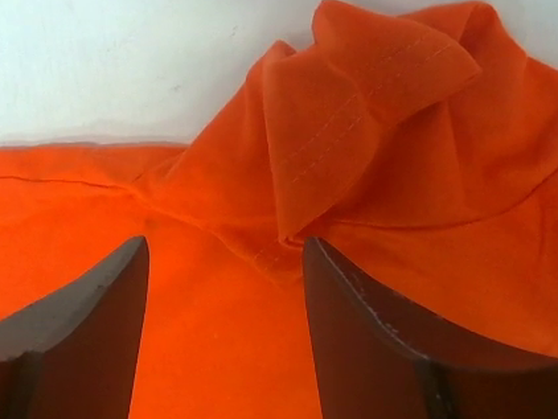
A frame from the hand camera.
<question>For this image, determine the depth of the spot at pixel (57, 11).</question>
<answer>Approximately 248 millimeters.</answer>
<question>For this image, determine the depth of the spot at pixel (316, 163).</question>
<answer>Approximately 173 millimeters.</answer>
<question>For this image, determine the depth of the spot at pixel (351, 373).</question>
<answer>Approximately 95 millimeters.</answer>
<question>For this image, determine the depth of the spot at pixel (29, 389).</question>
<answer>Approximately 59 millimeters.</answer>
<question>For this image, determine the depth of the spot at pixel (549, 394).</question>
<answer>Approximately 44 millimeters.</answer>
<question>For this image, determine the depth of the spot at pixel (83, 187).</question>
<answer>Approximately 254 millimeters.</answer>
